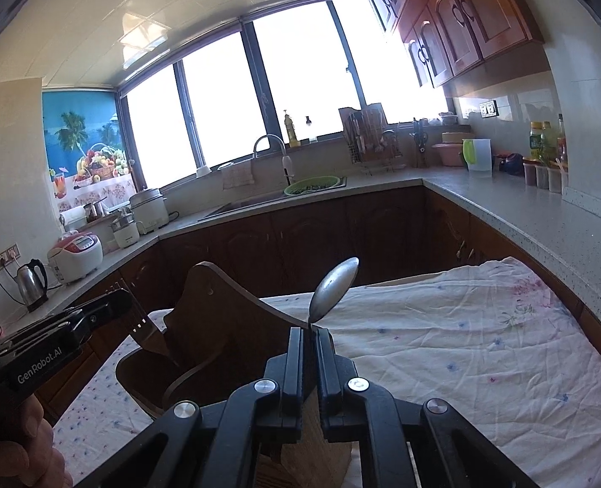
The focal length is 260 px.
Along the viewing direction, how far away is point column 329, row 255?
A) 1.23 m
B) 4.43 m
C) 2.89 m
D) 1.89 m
A
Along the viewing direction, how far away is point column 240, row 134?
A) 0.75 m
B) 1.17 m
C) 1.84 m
C
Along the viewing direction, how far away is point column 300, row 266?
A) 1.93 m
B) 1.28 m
B
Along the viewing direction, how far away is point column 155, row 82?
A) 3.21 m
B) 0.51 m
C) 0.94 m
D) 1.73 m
D
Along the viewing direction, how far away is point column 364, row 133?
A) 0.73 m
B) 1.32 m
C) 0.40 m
B
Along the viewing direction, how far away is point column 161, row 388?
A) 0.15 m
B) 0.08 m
A
